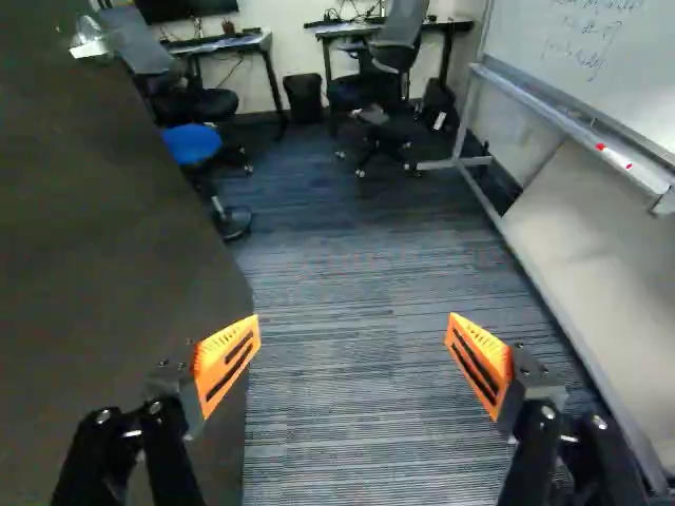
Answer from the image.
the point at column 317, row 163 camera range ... 212.0 centimeters
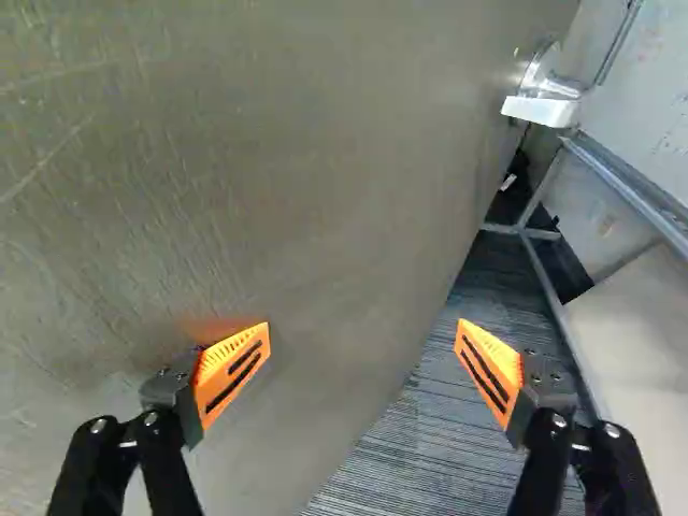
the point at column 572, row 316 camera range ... 122.5 centimeters
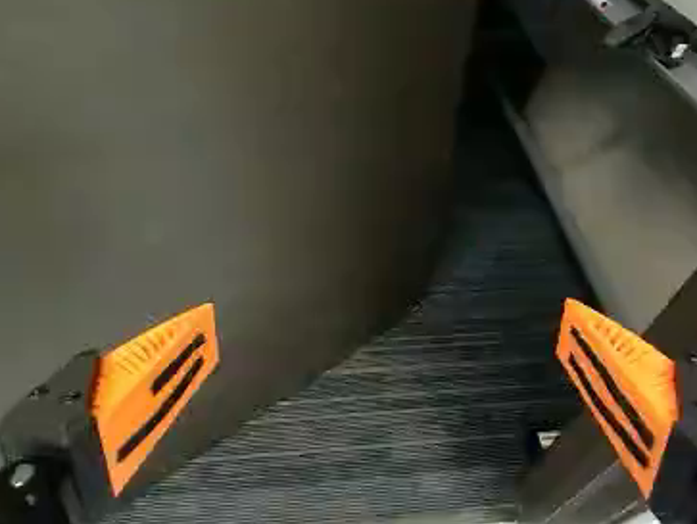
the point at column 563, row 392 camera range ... 109.0 centimeters
